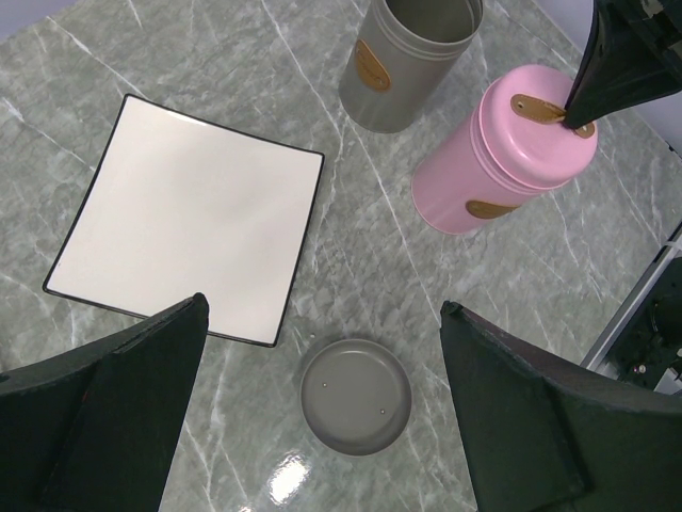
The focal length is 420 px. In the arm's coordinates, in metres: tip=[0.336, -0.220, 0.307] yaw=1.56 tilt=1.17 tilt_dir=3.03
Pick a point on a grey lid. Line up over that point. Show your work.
Grey lid: at (356, 394)
Going straight down, the gripper lands at: (268, 351)
Gap right in the image ≈ 0.091 m
Gap up in the image ≈ -0.040 m
Image right, in the arm's axes = (cos(yaw), sin(yaw)) = (cos(1.56), sin(1.56)) = (0.011, 1.000)
Image up, in the arm's axes = (-sin(yaw), cos(yaw)) = (-1.000, 0.011)
Move = gap right × image right + gap up × image up = 0.091 × (0.011, 1.000) + (-0.040) × (-1.000, 0.011) = (0.041, 0.091) m
Goal = tip + move = (0.336, -0.220) + (0.041, 0.091) = (0.377, -0.129) m
Distance to move = √(0.041² + 0.091²) = 0.100 m
Lined up to begin with (within 0.02 m)? 0.100 ≥ 0.02, so no
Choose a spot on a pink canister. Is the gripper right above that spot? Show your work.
Pink canister: at (513, 152)
Going straight down, the gripper lands at: (268, 351)
Gap right in the image ≈ 0.181 m
Gap up in the image ≈ 0.158 m
Image right, in the arm's axes = (cos(yaw), sin(yaw)) = (cos(1.56), sin(1.56)) = (0.011, 1.000)
Image up, in the arm's axes = (-sin(yaw), cos(yaw)) = (-1.000, 0.011)
Move = gap right × image right + gap up × image up = 0.181 × (0.011, 1.000) + 0.158 × (-1.000, 0.011) = (-0.156, 0.183) m
Goal = tip + move = (0.336, -0.220) + (-0.156, 0.183) = (0.180, -0.037) m
Distance to move = √((-0.156)² + 0.183²) = 0.240 m
Lined up (within 0.02 m)? 0.240 ≥ 0.02, so no
